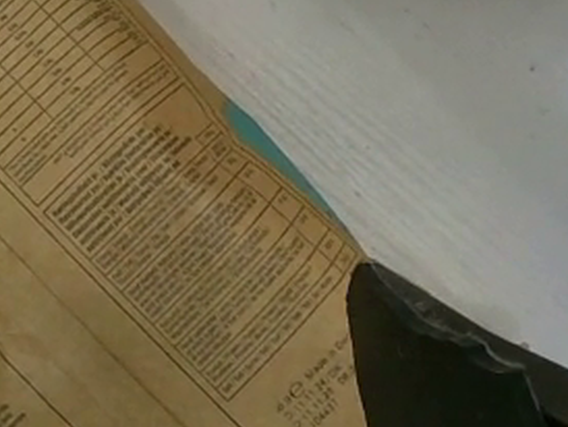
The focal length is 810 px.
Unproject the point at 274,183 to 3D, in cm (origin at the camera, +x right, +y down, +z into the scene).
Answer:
(-0.4, -1.0, 26.2)

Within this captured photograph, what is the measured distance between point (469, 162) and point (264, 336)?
119mm

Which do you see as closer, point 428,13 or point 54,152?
point 54,152

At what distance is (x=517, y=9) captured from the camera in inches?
12.72

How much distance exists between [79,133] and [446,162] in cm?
14.7

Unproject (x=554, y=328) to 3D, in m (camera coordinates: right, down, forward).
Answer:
(0.101, 0.044, 0.327)

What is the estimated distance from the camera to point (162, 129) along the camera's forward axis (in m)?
0.248

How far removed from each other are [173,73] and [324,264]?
0.255ft

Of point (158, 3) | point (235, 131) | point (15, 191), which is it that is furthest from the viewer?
point (158, 3)

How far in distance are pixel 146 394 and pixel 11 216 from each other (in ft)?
0.225

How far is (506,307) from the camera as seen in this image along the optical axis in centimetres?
32.5

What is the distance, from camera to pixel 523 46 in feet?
1.061

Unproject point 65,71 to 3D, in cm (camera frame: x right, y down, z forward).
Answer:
(-6.8, -4.4, 24.4)

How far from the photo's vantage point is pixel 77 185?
0.243 m

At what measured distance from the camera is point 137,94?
248mm

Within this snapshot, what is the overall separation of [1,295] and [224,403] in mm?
76

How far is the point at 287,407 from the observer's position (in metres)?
0.255

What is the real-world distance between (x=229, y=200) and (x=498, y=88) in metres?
0.129

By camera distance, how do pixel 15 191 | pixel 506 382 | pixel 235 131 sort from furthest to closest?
pixel 235 131
pixel 15 191
pixel 506 382

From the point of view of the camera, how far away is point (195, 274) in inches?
9.76

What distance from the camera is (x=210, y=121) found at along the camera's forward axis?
0.260 m

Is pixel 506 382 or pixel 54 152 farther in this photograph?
pixel 54 152

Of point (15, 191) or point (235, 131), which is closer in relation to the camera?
point (15, 191)
